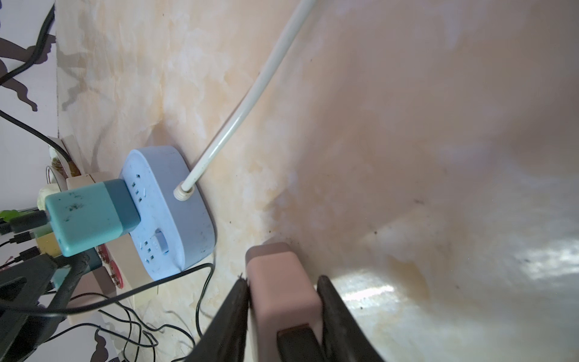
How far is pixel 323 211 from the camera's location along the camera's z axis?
0.346ft

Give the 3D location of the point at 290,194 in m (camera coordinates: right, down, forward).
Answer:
(0.005, 0.011, 0.116)

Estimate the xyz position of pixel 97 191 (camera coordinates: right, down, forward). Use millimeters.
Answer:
(-145, 13, 160)

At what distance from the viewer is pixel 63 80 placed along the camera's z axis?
1.124 feet

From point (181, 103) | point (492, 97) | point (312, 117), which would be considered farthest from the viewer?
point (181, 103)

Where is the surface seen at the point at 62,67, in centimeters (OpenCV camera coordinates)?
(-36.2, -16.3, 33.3)

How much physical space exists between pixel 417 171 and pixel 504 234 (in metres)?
0.03

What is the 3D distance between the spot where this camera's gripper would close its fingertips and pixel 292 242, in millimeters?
30

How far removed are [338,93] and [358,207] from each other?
0.160ft

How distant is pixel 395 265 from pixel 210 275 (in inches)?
6.18

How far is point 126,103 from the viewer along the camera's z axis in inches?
8.59

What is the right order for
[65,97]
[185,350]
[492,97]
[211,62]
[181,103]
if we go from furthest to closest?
[65,97] > [185,350] > [181,103] > [211,62] > [492,97]

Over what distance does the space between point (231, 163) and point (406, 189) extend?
0.10 metres

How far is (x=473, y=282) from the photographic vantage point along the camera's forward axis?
75mm

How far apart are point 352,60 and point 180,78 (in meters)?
0.13

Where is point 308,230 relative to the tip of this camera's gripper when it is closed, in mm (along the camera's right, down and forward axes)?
(14, -21, 19)

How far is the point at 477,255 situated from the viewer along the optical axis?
0.07m

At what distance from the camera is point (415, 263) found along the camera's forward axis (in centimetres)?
8.5

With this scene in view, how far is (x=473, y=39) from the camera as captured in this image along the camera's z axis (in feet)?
0.21

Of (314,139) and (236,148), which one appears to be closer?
(314,139)

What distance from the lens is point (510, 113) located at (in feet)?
0.20

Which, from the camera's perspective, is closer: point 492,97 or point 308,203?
point 492,97

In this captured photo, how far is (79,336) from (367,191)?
0.98m

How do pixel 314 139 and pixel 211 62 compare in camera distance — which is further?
pixel 211 62

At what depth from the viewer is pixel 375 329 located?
0.336 feet

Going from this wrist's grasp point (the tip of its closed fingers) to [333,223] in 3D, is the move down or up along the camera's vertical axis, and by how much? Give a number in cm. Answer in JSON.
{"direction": "up", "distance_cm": 2.8}

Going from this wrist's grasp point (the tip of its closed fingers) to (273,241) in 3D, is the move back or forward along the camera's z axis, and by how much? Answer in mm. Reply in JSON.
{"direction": "forward", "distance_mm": 37}
